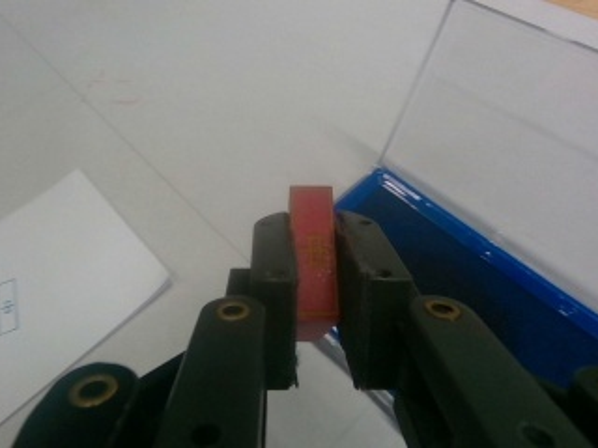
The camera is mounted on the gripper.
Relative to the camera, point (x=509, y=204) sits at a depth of 21.8 centimeters.
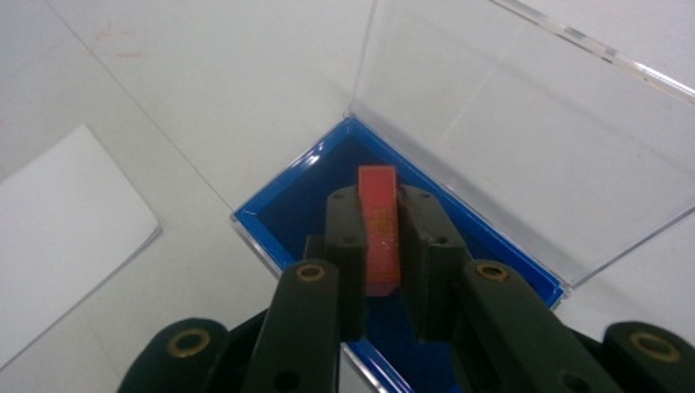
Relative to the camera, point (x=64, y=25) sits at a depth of 28.4 centimeters.
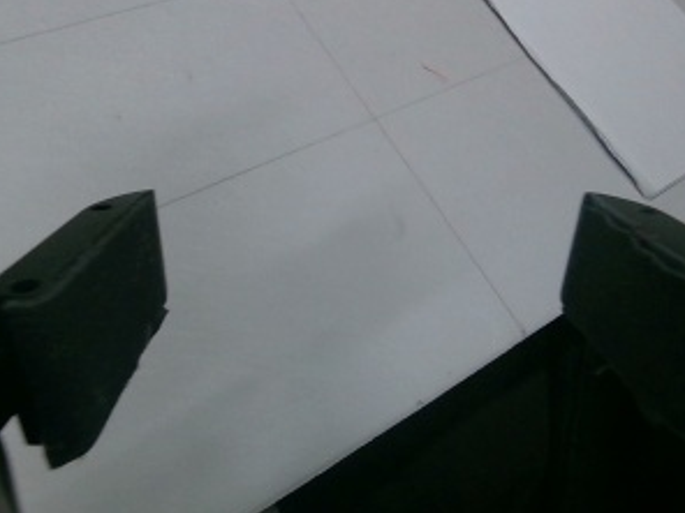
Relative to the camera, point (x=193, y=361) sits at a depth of 16.2 centimeters.
